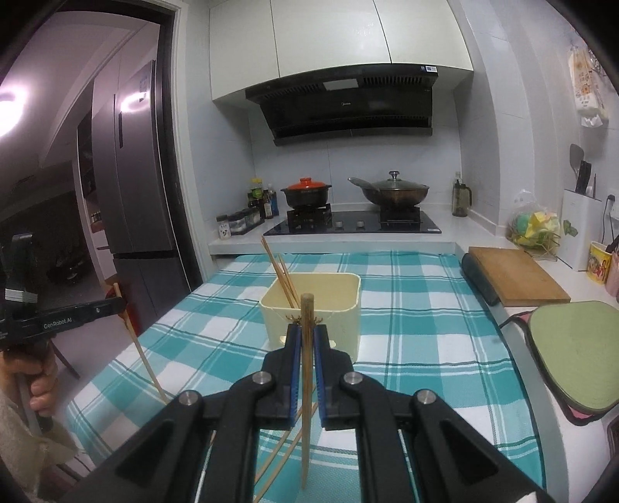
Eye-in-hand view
- greater camera distance (the orange-lidded pot near x=307, y=191, the lidded wok near x=391, y=191): The orange-lidded pot.
- greater camera distance (the point at x=450, y=194, the fridge near x=135, y=185): The point at x=450, y=194.
- greater camera distance (the point at x=181, y=155, the point at x=221, y=112): The point at x=221, y=112.
- greater camera distance (the point at x=359, y=223, the point at x=240, y=123): The point at x=240, y=123.
- greater camera distance (the point at x=111, y=242, the gas hob near x=352, y=224): The point at x=111, y=242.
- the point at x=185, y=87 observed depth: 721 mm.
- straight-line distance the point at x=359, y=223 to the gas hob near x=352, y=224: 89 mm.
